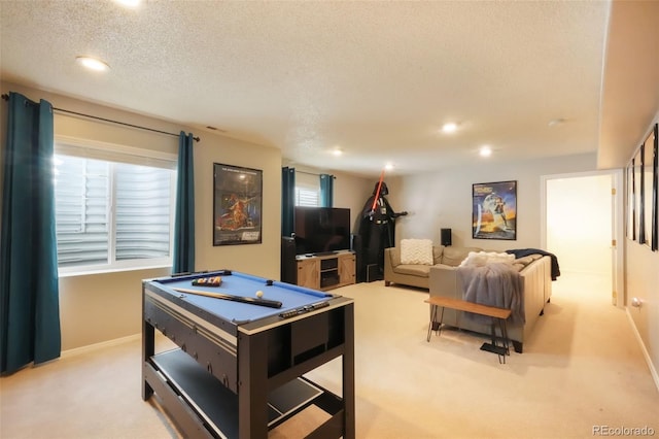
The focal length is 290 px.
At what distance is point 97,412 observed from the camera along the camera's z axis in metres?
1.95

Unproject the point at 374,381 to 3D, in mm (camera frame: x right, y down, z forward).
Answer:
(352, 1274, 2316)

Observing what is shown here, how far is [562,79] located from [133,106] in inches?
148

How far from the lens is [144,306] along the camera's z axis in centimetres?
221

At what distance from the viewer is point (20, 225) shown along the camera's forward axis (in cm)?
241

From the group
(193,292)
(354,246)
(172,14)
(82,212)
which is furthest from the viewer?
(354,246)

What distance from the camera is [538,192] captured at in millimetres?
5062

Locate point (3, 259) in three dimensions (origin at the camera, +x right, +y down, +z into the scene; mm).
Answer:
(-2601, 316, 2354)

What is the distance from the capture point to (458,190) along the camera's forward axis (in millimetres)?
5977

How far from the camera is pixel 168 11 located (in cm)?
156

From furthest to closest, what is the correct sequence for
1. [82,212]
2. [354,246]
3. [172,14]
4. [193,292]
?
[354,246] → [82,212] → [193,292] → [172,14]

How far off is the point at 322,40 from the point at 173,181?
2.55 meters

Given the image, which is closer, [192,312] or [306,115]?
[192,312]

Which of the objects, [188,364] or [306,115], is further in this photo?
[306,115]

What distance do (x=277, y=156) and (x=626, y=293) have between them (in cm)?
530

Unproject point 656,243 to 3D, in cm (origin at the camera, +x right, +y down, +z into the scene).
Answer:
(244, 18, 221)

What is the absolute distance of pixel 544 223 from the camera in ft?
16.4

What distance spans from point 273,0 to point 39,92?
2489 mm

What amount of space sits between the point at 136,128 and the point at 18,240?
4.71 ft

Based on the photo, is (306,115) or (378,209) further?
(378,209)

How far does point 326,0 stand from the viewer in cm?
146

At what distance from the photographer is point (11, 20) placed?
1649 mm

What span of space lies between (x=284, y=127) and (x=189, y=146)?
1118 millimetres
